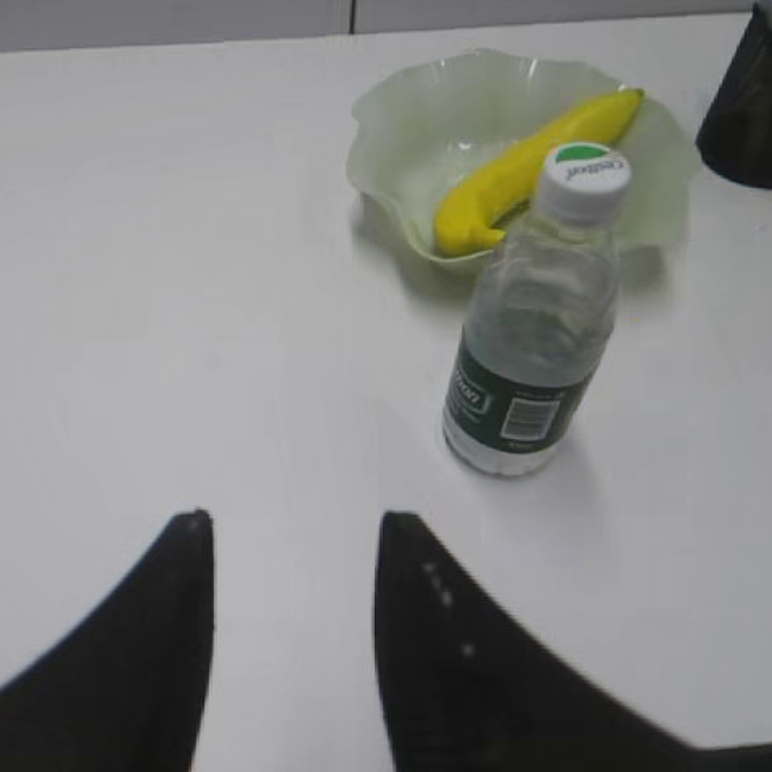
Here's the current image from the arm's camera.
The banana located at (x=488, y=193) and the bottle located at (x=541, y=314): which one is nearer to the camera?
bottle

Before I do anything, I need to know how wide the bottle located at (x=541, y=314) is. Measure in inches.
2.2

